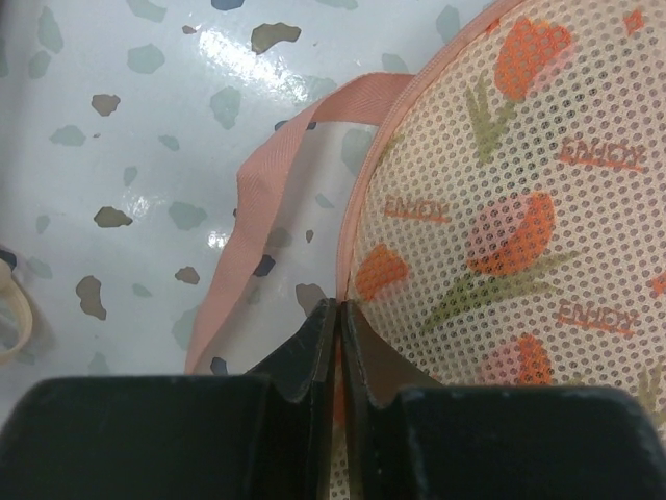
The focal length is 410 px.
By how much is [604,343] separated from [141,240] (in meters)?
0.173

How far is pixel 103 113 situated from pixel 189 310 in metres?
0.086

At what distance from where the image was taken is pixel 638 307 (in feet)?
0.403

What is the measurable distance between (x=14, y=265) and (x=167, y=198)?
0.238ft

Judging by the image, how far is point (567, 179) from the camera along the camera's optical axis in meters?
0.125

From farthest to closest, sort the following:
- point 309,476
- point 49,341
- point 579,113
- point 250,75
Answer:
point 49,341 → point 250,75 → point 579,113 → point 309,476

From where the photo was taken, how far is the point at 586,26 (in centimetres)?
12.1

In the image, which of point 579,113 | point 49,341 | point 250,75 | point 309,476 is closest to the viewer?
point 309,476

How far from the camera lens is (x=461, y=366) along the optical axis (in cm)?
13.6

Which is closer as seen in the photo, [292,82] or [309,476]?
[309,476]

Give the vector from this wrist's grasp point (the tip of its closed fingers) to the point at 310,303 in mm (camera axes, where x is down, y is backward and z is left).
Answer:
(2, -25, 12)

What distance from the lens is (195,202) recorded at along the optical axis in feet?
0.544

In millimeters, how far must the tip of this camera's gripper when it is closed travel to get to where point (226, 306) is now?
52

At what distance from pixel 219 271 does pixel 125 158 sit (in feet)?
0.190

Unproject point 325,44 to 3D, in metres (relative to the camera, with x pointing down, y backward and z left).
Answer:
(-0.080, -0.155, 0.006)

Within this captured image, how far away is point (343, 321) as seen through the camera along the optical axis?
0.122 m

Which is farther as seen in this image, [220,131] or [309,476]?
[220,131]

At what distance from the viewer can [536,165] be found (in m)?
0.127

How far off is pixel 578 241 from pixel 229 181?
0.127 metres

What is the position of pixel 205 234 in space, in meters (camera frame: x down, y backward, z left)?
(-0.009, -0.168, 0.056)

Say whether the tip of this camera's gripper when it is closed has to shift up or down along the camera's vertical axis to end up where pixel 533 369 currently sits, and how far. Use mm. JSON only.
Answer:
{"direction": "down", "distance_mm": 18}

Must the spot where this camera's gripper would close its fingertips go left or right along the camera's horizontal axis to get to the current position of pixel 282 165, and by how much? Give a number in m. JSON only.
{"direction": "left", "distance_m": 0.020}

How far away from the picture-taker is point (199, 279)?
0.172 m

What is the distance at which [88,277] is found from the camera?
0.172 metres

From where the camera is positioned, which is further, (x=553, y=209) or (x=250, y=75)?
(x=250, y=75)

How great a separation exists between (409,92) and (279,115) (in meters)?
0.052

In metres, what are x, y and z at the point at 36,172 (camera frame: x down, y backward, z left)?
(-0.034, -0.163, 0.123)
